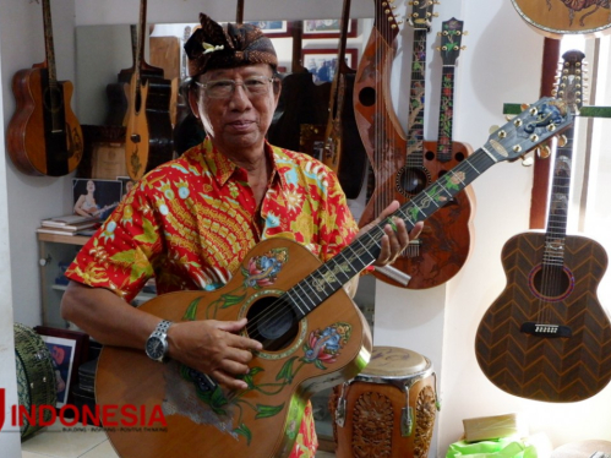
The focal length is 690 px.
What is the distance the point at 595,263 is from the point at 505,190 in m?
0.48

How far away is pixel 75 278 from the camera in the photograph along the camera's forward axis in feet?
4.76

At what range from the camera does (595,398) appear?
2799mm

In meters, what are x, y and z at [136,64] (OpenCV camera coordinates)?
(-0.82, -0.80, 3.33)

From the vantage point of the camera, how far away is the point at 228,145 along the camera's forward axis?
148cm

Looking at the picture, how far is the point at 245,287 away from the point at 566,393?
5.18ft

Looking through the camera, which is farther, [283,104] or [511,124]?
[283,104]

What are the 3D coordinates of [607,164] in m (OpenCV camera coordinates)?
(1.17, -0.25, 2.69)

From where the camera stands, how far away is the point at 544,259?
2486mm

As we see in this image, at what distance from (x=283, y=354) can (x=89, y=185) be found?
8.70ft

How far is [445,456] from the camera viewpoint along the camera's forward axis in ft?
9.78

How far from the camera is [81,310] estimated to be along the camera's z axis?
1459 millimetres

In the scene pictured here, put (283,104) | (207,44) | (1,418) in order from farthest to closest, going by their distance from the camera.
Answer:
1. (283,104)
2. (1,418)
3. (207,44)

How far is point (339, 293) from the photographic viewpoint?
1.45 metres

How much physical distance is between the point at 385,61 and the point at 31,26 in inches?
77.2

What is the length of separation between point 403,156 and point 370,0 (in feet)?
2.54

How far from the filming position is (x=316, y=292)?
144cm

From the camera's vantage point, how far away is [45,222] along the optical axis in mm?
3696

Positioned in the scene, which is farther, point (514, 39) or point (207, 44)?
point (514, 39)

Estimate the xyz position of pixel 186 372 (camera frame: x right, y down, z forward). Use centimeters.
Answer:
(-25, 31, 146)

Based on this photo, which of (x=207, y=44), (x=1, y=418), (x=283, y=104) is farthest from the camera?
(x=283, y=104)

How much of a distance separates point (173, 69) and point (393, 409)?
1978 millimetres

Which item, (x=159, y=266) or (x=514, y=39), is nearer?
(x=159, y=266)
